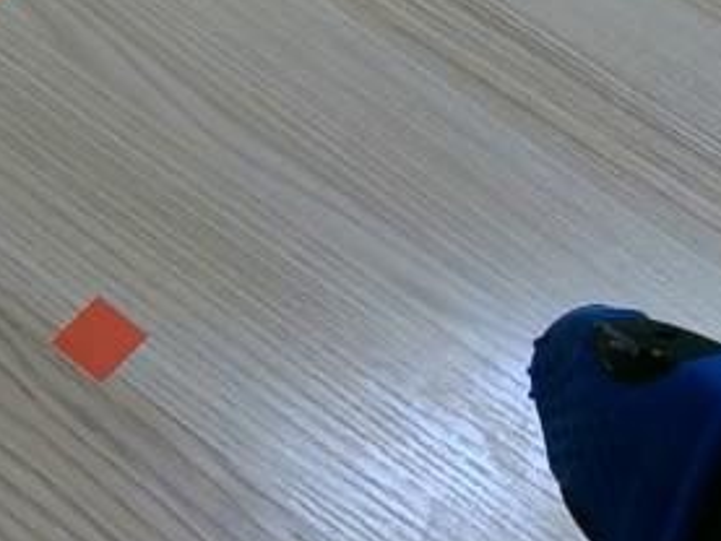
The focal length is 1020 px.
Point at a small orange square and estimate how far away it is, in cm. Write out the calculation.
Position in the image: (102, 334)
Edge pixels: (74, 363), (122, 315)
Span in pixels = sqrt((122 - 74)^2 + (363 - 315)^2) = 68 px
Real span: about 2.0 cm
Depth = focal length * real span / span in pixels = 1020 * 2.0 / 68 = 30.0 cm
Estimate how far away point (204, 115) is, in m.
0.332
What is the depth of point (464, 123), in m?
0.346
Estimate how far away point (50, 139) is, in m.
0.321
